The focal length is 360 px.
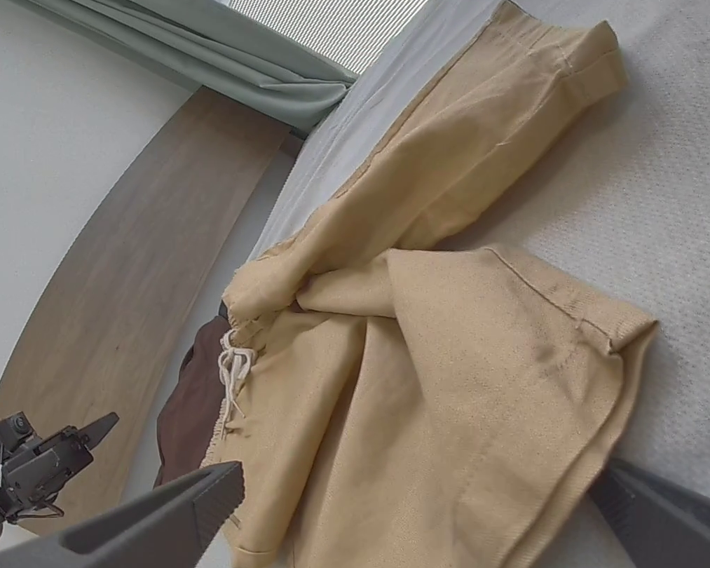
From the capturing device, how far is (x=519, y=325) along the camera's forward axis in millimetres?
95

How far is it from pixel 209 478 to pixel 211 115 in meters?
1.432

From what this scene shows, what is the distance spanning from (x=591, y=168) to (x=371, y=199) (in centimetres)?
9.9

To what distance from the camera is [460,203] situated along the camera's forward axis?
142 mm

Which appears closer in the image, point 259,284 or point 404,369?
point 404,369

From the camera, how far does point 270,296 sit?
11.00 inches

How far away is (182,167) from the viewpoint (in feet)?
3.723

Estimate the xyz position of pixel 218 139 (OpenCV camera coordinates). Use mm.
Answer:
(-497, -509, 1228)

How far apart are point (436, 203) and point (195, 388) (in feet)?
1.561

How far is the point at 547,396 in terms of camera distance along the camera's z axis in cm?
7.8

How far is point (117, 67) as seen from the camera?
1169mm

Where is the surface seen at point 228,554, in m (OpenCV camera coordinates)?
(-0.119, 0.235, 0.272)

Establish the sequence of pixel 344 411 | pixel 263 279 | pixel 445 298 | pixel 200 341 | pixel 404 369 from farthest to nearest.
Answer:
pixel 200 341 > pixel 263 279 > pixel 344 411 > pixel 404 369 > pixel 445 298

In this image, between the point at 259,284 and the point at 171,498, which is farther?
the point at 259,284

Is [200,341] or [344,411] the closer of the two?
[344,411]

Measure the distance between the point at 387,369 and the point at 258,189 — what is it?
3.940 feet

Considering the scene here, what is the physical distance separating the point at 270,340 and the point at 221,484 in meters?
0.282

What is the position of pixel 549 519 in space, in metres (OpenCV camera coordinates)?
(0.042, 0.053, 0.065)

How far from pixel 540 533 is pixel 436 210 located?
125mm

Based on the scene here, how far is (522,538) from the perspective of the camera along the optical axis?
0.223ft

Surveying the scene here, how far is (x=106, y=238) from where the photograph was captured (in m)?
0.951

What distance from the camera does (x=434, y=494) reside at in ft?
0.368

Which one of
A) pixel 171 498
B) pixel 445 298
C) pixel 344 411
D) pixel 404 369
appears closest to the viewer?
pixel 171 498
